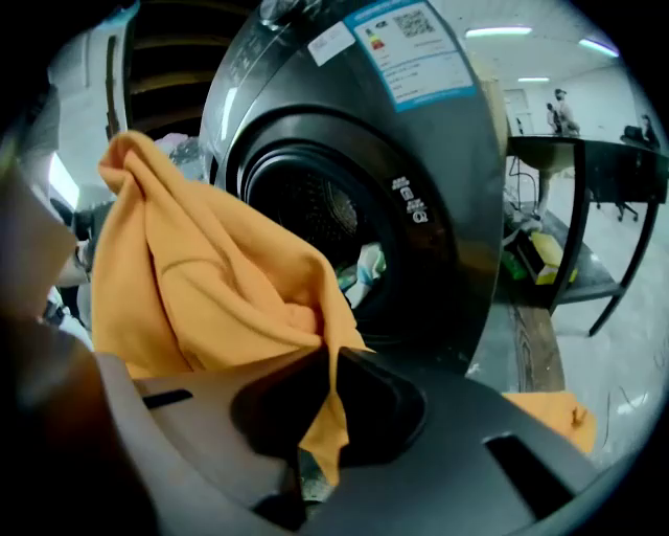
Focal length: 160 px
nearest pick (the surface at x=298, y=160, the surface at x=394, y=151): the surface at x=394, y=151
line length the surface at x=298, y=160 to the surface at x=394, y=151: 12.1 centimetres
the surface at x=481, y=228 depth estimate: 11.2 centimetres
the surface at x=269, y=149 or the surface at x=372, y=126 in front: the surface at x=372, y=126
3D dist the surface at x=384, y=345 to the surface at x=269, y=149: 43.5 centimetres
